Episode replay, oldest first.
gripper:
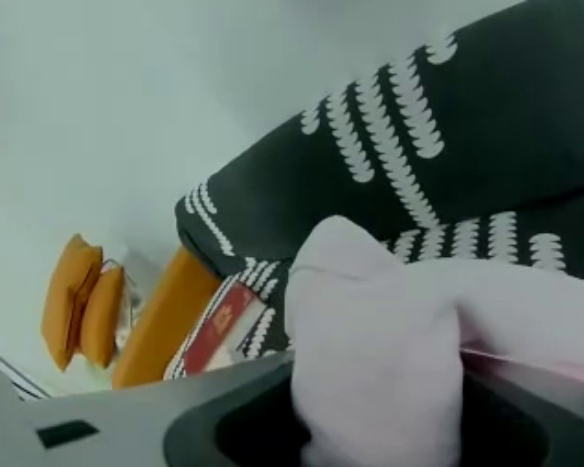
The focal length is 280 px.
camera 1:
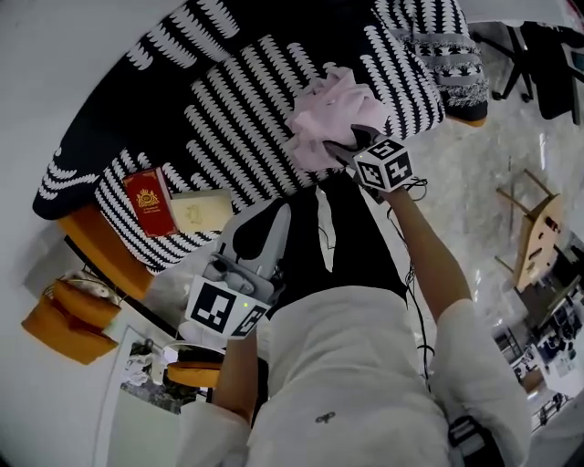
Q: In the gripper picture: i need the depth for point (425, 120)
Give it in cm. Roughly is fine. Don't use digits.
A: thirty-six centimetres
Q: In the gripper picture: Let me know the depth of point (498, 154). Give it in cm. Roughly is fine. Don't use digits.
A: thirty-two centimetres
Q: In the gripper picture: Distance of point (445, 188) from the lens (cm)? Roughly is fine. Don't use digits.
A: forty-one centimetres
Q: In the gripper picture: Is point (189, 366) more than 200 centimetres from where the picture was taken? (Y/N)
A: N
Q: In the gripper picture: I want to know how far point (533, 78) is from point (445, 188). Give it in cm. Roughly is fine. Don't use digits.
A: twenty-three centimetres
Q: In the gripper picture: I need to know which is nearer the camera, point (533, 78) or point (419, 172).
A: point (533, 78)
